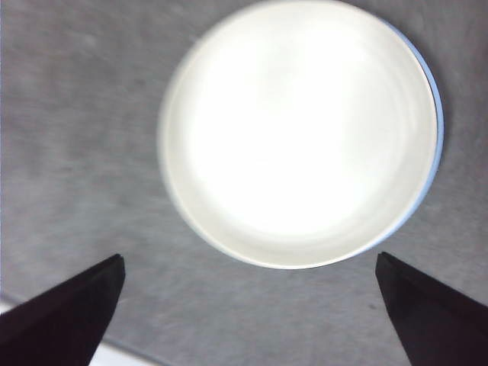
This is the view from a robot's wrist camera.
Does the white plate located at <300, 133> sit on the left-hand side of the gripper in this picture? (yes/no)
no

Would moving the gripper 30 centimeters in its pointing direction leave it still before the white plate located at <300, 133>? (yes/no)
no

